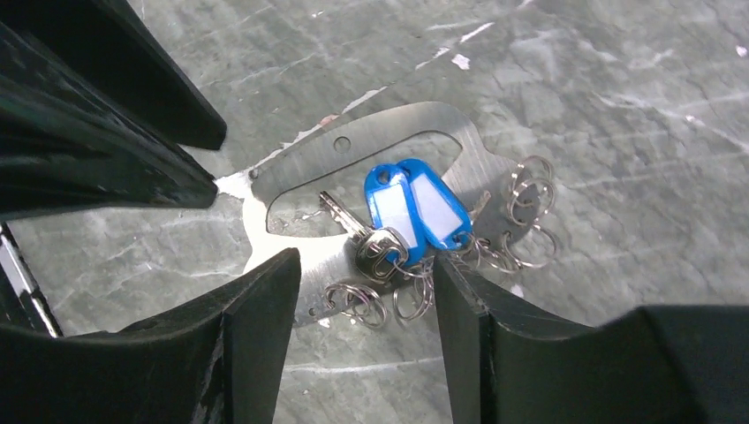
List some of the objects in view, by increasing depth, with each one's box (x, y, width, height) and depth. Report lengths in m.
- blue key tag: [397, 158, 76, 92], 0.176 m
- metal key ring: [508, 155, 47, 37], 0.177 m
- blue key tag: [364, 164, 63, 102], 0.180 m
- metal key ring: [481, 246, 40, 29], 0.180 m
- metal key ring: [452, 231, 28, 28], 0.181 m
- silver key: [319, 191, 89, 93], 0.183 m
- flat metal plate: [243, 102, 283, 223], 0.189 m

